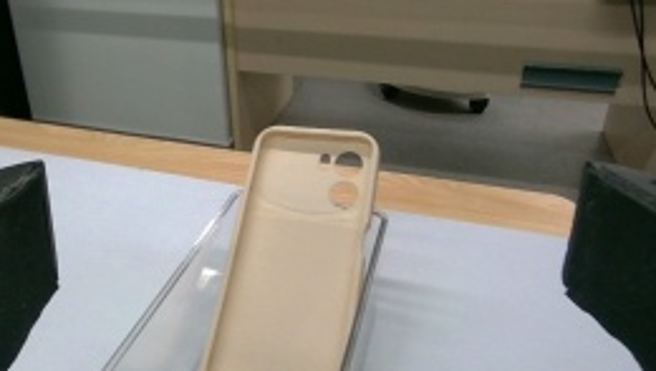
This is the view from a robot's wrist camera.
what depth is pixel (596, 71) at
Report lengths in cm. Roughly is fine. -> 139 cm
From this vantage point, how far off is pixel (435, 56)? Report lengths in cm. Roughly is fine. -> 146 cm
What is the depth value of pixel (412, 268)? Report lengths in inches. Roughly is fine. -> 16 in
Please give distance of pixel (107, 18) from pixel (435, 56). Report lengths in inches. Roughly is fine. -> 39 in
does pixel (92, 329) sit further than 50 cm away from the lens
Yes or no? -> no
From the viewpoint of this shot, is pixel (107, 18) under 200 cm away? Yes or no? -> yes
